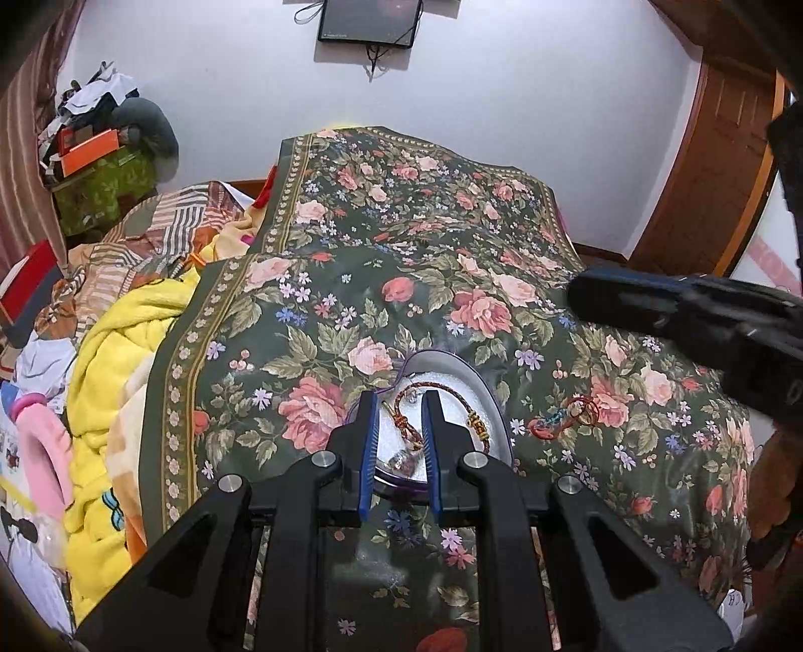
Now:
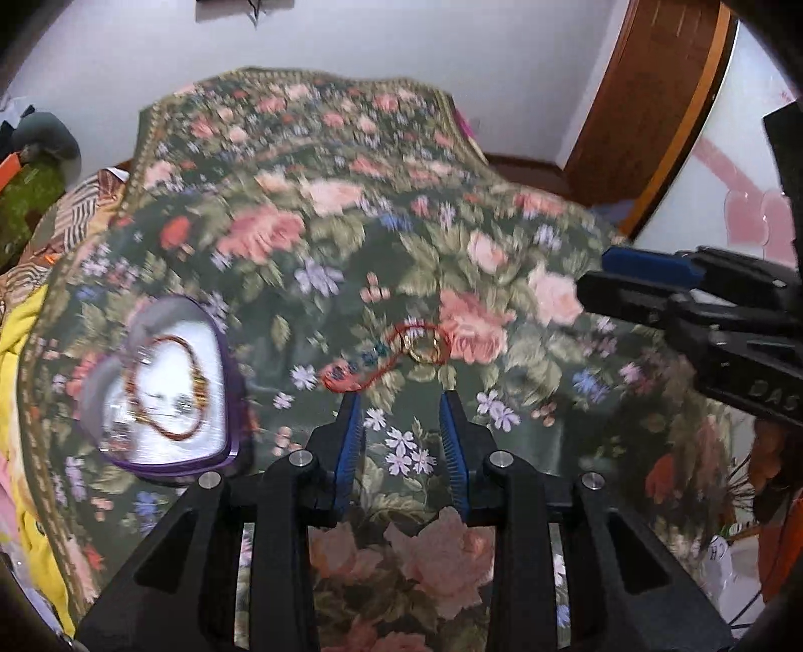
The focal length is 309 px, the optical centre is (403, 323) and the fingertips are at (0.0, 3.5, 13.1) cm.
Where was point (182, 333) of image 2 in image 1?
[448, 384]
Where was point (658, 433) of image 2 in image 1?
[713, 472]
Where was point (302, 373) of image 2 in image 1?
[516, 424]
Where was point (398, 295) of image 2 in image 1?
[571, 376]
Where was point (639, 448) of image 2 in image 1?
[702, 483]
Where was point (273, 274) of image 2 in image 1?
[500, 348]
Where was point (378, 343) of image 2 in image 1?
[559, 408]
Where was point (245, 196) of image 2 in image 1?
[457, 275]
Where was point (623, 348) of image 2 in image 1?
[694, 421]
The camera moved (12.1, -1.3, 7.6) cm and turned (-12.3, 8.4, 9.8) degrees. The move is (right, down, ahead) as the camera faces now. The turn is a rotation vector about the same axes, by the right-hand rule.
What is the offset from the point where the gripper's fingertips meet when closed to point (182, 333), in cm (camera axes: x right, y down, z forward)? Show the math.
Same point in image 1: (448, 384)
Lens distortion: too large to triangulate
Depth ~ 13.4 cm
Right of the camera ~ -11.8 cm
Down from the camera ~ 0.6 cm
Offset = (right, down, depth) - fingertips = (-11.8, 0.6, 13.4) - (0.0, 3.5, 13.1) = (-11.8, -2.9, 0.3) cm
Between the fingers? no
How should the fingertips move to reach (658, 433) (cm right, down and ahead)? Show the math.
Same point in image 1: (713, 472)
Lens distortion: too large to triangulate
Depth ~ 12.5 cm
Right of the camera ~ 14.8 cm
Down from the camera ~ 6.4 cm
Offset = (right, down, depth) - fingertips = (14.8, 6.4, 12.5) - (0.0, 3.5, 13.1) = (14.8, 2.9, -0.6) cm
Between the fingers? no
